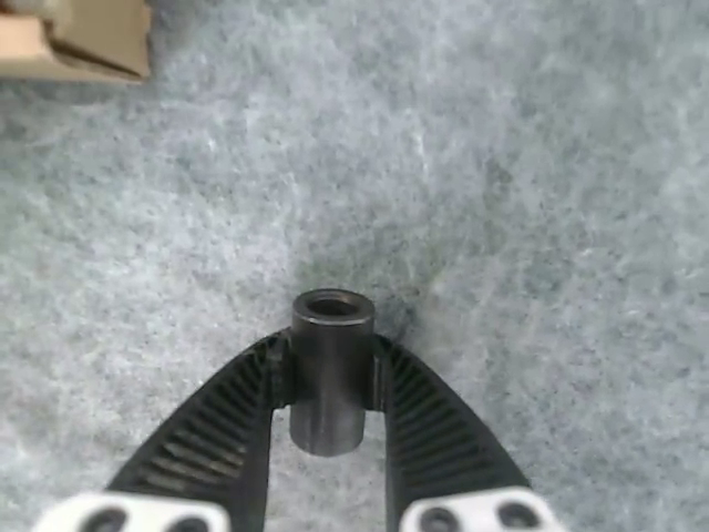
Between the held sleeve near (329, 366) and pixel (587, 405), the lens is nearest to the held sleeve near (329, 366).
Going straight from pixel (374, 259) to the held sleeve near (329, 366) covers 29 mm.
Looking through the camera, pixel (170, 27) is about 110 mm away.
